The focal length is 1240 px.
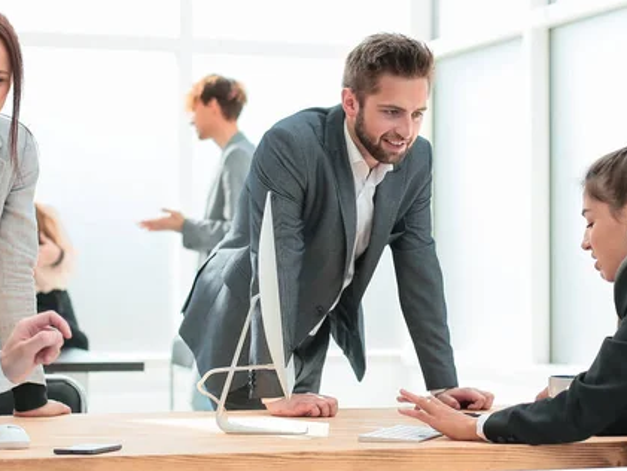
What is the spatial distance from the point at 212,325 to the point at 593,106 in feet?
10.1

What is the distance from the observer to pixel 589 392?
2.21m

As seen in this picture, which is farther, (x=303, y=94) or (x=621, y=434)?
(x=303, y=94)

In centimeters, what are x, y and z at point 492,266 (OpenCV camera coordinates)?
(95, 16, 658)

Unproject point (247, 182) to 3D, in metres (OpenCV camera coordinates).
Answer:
(-0.15, -0.12, 2.89)

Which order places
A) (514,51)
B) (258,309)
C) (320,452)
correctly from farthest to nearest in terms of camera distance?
(514,51) → (258,309) → (320,452)

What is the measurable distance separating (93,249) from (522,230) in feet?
8.19

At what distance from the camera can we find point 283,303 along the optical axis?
2.68 meters

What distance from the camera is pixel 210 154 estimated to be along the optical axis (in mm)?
7257

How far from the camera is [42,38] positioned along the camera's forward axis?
270 inches

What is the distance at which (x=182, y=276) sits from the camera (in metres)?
7.12

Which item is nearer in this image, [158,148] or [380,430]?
[380,430]

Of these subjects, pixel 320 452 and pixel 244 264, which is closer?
pixel 320 452

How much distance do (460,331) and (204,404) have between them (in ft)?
7.30

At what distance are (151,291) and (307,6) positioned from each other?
1.91 metres

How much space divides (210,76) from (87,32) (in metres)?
1.88

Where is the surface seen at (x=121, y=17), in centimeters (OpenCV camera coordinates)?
(-109, -124, 702)

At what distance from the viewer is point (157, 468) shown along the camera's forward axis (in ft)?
6.93

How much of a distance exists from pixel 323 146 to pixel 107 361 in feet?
6.41

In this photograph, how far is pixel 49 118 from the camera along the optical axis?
700cm

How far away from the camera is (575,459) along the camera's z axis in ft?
7.63

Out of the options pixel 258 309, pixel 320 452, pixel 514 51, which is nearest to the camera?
pixel 320 452

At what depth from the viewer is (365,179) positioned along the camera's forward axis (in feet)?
9.49
